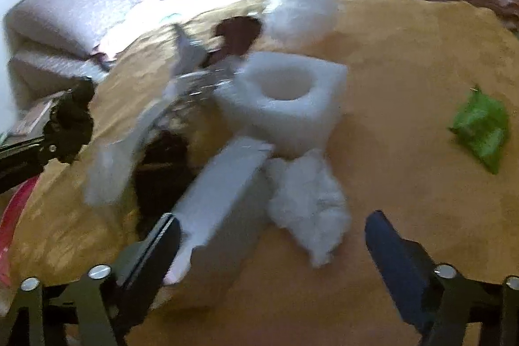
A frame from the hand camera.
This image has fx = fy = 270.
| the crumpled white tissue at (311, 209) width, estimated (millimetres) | 42 |
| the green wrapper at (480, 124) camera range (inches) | 6 |
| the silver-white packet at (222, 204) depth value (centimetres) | 14 |
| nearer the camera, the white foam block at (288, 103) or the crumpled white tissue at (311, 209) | crumpled white tissue |
